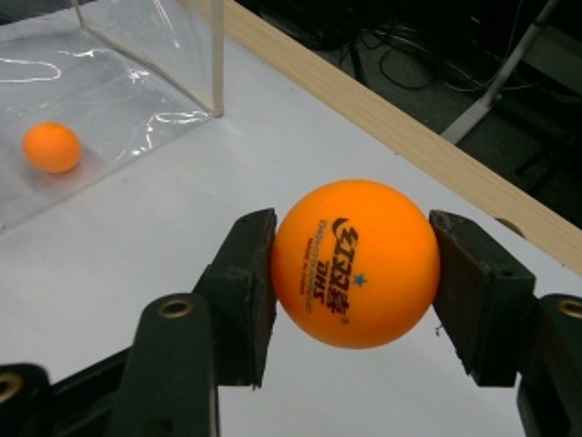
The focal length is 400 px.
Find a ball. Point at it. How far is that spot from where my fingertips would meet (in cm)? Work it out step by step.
Where the fingertips would meet: pixel (350, 240), depth ≈ 11.2 cm
Ball: pixel (353, 263), depth ≈ 6.9 cm
Forward = object depth − fingertip depth = 6.9 − 11.2 = -4.3 cm
Right of the fingertips ≈ -0.3 cm
Down from the fingertips ≈ 0.1 cm
Total distance = √(forward² + right² + down²) = √((-4.3)² + (-0.3)² + 0.1²) = 4.3 cm
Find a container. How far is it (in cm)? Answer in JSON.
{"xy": [153, 55], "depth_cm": 43.8}
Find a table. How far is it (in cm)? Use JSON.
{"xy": [117, 237], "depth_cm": 31.1}
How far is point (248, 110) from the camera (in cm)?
42.6
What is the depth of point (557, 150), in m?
1.204
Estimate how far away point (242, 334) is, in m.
0.065
